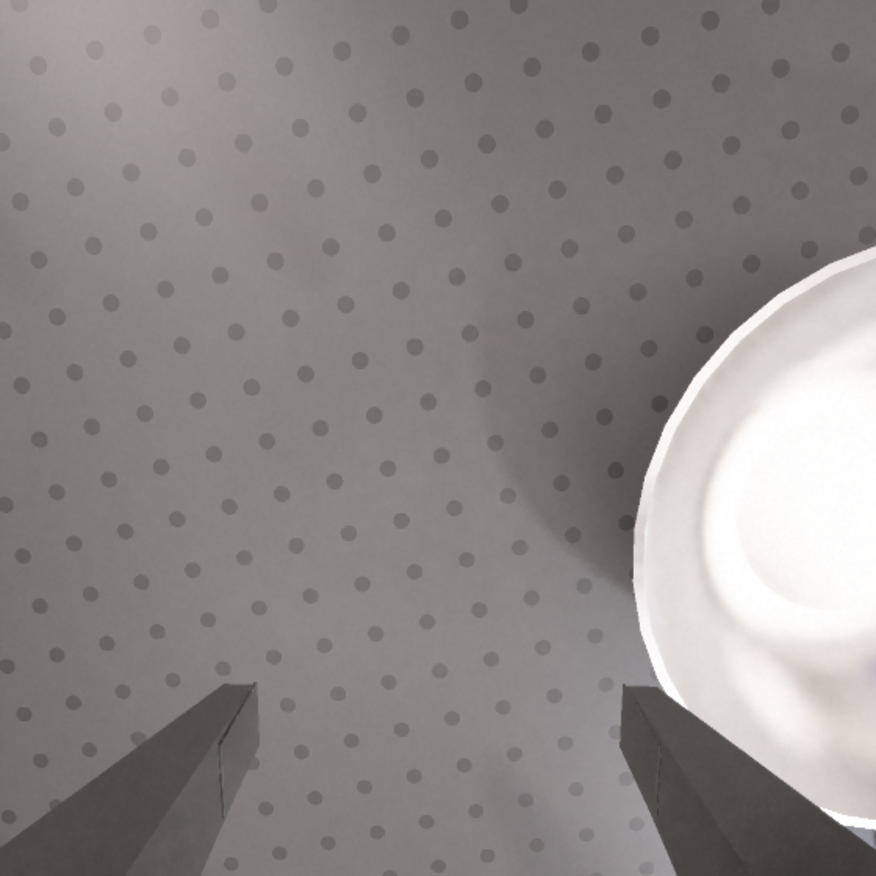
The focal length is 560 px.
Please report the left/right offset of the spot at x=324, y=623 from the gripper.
Close to 4.4 cm to the left.
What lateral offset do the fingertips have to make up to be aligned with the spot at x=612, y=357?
Best guess: 6.2 cm to the right.
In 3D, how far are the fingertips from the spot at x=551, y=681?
Roughly 10.4 cm.
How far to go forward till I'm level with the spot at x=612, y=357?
8.6 cm.
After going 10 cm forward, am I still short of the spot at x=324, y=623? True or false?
false
